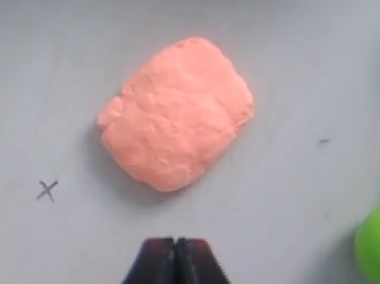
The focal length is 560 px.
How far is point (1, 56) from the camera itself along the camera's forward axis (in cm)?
20.3

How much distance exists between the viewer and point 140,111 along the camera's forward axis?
19.7cm

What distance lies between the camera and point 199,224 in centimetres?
21.4

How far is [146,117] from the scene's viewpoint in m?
0.196

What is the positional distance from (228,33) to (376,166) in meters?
0.075

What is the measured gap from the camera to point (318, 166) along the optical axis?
214 mm

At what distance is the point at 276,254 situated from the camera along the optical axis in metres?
0.217

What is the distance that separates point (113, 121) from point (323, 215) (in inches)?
3.45

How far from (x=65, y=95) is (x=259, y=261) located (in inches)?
3.83

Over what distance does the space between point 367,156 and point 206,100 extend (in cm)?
6.7

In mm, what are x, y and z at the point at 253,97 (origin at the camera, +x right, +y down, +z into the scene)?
(24, -17, 210)

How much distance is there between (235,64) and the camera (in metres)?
0.208

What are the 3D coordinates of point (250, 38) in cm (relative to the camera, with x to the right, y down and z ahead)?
(2.2, -3.8, 20.7)

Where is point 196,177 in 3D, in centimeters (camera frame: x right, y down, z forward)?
(0.2, 1.3, 20.4)

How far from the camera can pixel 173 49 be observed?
19.7cm

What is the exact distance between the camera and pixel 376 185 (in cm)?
21.5
